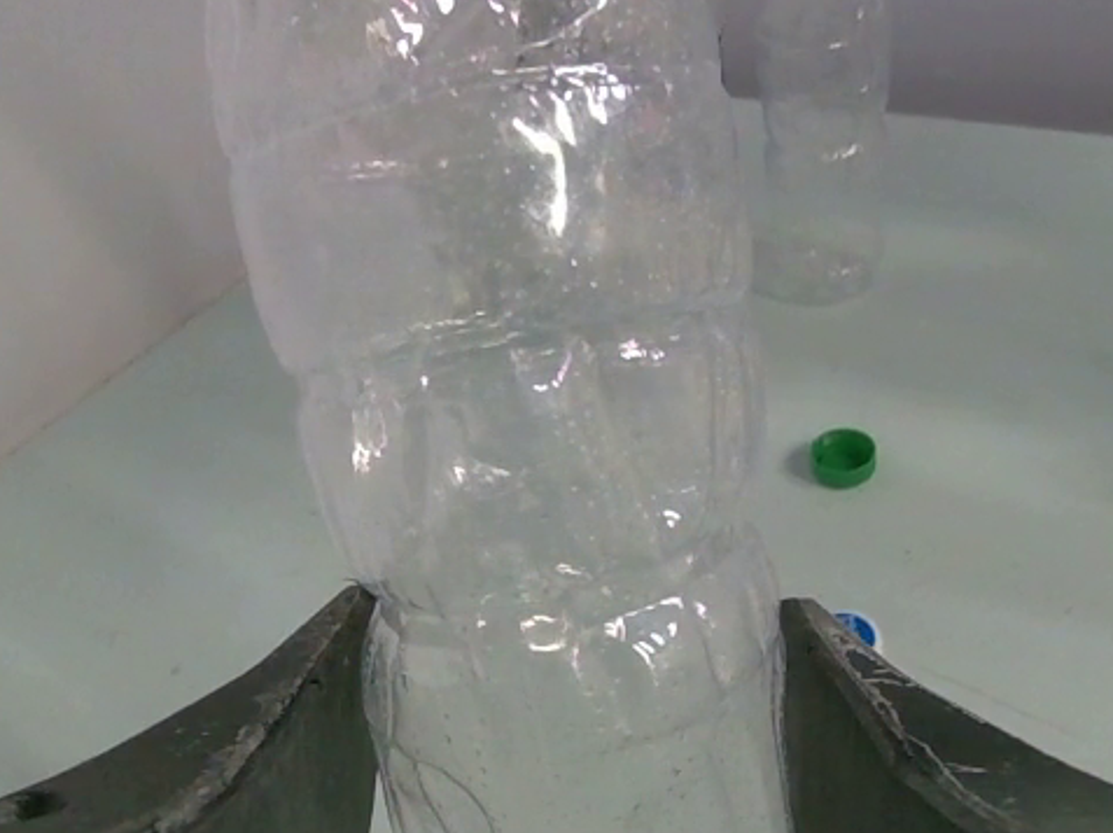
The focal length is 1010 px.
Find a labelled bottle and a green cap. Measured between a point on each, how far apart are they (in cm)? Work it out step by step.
Labelled bottle: at (822, 19), depth ≈ 45.6 cm
Green cap: at (843, 449), depth ≈ 47.5 cm
Difference across the image ≈ 19.6 cm
Depth difference = 47.5 - 45.6 = 1.9 cm
Total distance = sqrt(difference across the image^2 + depth difference^2) = sqrt(19.6^2 + 1.9^2) = 19.7 cm
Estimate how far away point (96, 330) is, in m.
0.660
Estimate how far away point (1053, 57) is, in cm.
69.1
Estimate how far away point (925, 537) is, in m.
0.435
